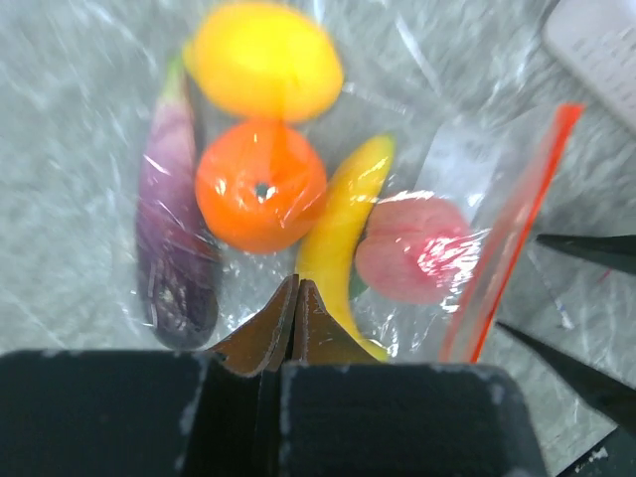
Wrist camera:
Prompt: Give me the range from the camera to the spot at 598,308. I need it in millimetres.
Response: Estimated at 324 millimetres.

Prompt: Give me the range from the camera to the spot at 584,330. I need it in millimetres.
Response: Estimated at 325 millimetres.

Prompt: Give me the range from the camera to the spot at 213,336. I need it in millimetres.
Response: Estimated at 266 millimetres.

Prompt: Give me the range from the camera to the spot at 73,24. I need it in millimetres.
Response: Estimated at 236 millimetres.

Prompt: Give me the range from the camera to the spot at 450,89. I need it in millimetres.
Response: Estimated at 281 millimetres.

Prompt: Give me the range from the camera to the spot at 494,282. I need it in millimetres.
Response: Estimated at 305 millimetres.

